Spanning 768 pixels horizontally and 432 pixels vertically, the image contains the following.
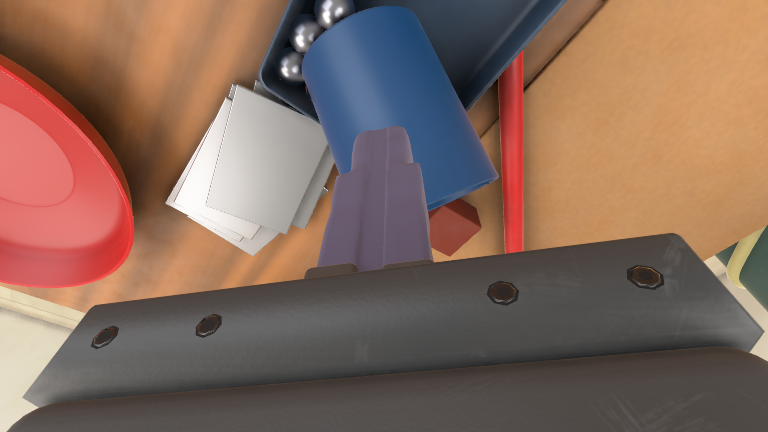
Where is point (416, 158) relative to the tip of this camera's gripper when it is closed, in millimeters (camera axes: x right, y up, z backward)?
(16, 3, -41)

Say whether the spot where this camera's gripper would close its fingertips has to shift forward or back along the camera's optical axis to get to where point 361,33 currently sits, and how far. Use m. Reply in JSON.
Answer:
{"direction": "forward", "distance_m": 0.049}

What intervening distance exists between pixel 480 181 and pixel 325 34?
0.115 metres

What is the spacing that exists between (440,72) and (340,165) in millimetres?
77

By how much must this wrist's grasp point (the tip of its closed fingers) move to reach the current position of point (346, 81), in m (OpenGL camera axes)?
(-0.020, 0.046, -0.051)

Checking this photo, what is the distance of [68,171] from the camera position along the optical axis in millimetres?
347

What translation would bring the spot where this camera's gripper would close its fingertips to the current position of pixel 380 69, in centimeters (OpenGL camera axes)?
(-0.2, 5.0, -4.6)

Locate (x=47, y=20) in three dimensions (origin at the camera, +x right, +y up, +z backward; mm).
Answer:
(-243, 141, -273)

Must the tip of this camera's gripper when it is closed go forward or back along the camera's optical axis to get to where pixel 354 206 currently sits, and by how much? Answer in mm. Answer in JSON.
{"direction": "back", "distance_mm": 44}

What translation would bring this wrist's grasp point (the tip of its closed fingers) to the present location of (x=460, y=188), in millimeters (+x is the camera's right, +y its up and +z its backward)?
(38, -12, -40)

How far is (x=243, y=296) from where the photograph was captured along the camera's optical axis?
7.0cm

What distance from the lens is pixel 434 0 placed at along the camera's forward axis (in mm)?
245

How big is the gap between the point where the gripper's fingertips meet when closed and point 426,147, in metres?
0.047

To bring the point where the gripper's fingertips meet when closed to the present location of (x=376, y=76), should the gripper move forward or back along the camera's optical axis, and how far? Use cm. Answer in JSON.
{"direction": "forward", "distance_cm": 4.6}

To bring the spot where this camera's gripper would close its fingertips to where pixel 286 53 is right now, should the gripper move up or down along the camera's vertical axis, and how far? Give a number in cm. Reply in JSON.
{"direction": "up", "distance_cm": 8.6}

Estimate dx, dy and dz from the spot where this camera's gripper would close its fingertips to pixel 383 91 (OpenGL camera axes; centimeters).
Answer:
(-0.1, 3.9, -4.5)

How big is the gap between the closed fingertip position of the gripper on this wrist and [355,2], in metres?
0.156

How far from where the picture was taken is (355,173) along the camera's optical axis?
0.120 meters

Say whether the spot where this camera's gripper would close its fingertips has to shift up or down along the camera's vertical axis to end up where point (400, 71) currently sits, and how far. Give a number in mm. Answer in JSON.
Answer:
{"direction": "up", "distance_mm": 50}

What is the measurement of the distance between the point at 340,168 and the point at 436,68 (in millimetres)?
78
